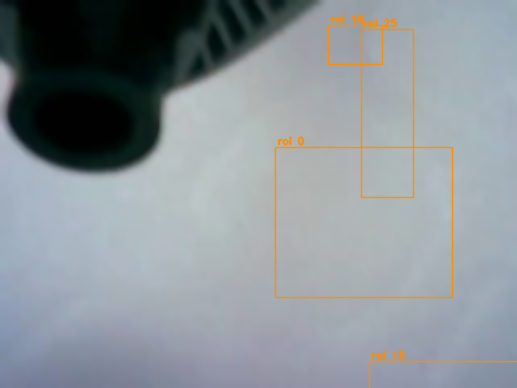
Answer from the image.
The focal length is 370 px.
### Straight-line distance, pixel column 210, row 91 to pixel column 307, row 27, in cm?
Looks like 5.6 cm.

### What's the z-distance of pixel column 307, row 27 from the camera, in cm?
Somewhere near 17.5 cm.

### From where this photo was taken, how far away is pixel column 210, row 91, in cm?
Roughly 18.7 cm.

